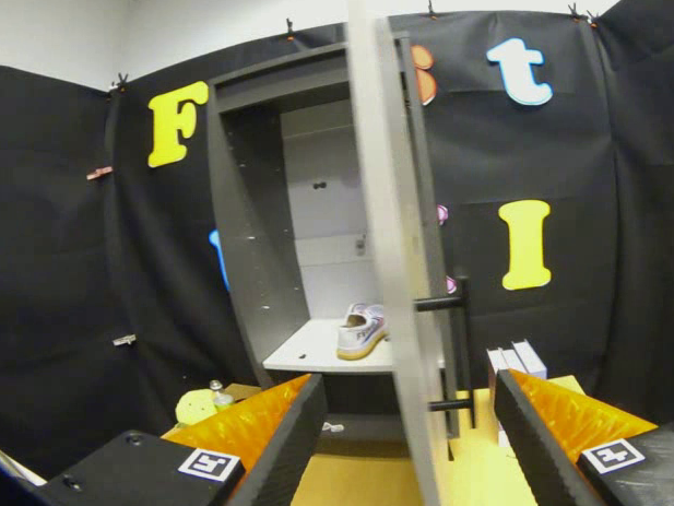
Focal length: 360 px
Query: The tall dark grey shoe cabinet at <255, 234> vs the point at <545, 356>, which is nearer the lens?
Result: tall dark grey shoe cabinet at <255, 234>
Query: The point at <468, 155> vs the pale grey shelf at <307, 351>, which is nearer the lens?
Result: pale grey shelf at <307, 351>
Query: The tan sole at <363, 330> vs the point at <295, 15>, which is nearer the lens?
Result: tan sole at <363, 330>
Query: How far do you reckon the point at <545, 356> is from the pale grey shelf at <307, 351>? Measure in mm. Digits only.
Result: 808
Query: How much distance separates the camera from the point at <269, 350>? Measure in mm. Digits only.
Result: 695
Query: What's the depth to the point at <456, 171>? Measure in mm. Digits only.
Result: 972
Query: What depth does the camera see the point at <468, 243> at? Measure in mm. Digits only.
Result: 996
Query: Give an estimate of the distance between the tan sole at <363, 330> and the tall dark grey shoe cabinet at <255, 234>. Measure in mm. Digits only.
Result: 304
